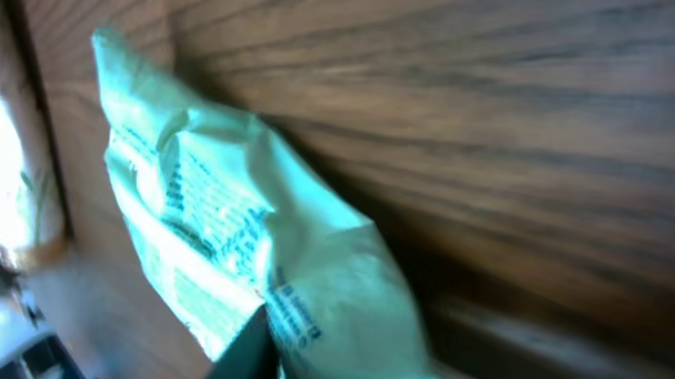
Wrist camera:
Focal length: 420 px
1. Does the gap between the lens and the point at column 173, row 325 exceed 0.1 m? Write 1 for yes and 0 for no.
1
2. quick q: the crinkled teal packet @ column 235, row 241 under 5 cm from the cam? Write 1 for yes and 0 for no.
0
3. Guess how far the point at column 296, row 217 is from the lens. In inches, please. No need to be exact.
3 in
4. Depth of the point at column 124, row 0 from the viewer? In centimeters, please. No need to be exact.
14 cm
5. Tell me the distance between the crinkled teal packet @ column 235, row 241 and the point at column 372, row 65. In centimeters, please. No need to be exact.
5 cm
